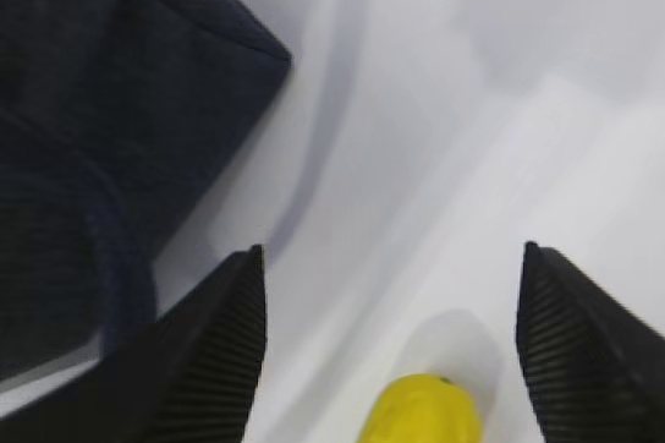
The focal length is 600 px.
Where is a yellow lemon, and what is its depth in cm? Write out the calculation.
Position in the image: (422, 430)
Endpoints: (364, 427), (481, 427)
Size in pixels = 481 - 364 = 117 px
Actual size: about 4.7 cm
Distance = focal length * actual size / size in pixels = 600 * 4.7 / 117 = 24.1 cm
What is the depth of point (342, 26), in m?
0.320
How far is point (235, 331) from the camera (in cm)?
10.0
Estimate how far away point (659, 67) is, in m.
0.265
